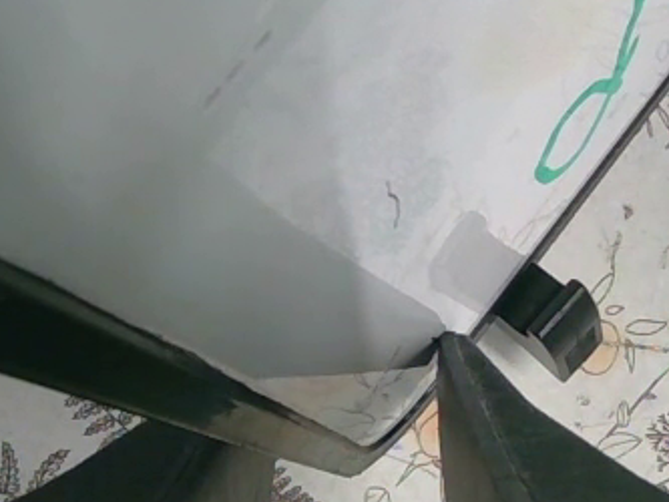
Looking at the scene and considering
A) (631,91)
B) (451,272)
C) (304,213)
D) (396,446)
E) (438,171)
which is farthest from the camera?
(396,446)

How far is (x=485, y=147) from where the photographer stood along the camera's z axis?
4.07 inches

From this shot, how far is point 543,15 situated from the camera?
0.304ft

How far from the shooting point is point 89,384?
6.3cm

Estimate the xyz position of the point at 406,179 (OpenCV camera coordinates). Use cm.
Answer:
(0.8, -0.7, 8.9)

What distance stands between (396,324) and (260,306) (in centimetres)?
4.3

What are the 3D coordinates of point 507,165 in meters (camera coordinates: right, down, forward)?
(0.023, -0.012, 0.116)

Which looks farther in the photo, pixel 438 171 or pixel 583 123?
pixel 583 123

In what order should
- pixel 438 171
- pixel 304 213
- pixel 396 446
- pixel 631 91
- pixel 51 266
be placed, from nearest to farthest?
1. pixel 51 266
2. pixel 304 213
3. pixel 438 171
4. pixel 631 91
5. pixel 396 446

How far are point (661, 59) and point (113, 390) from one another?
0.13 m

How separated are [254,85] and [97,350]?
22 millimetres

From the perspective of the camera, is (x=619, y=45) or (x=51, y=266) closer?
(x=51, y=266)

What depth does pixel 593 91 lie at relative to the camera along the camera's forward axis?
130 millimetres

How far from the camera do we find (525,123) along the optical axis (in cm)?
11.2

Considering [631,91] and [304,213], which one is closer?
[304,213]

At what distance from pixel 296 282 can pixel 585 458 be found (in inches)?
1.43

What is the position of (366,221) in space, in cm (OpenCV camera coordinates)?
(0.3, -0.3, 8.7)

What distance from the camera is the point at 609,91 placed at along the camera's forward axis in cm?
13.8

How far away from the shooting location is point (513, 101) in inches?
4.03

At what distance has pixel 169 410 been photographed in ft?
0.26

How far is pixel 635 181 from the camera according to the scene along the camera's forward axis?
0.20m

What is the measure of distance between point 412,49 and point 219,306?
27 mm

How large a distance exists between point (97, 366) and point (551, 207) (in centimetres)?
10.9
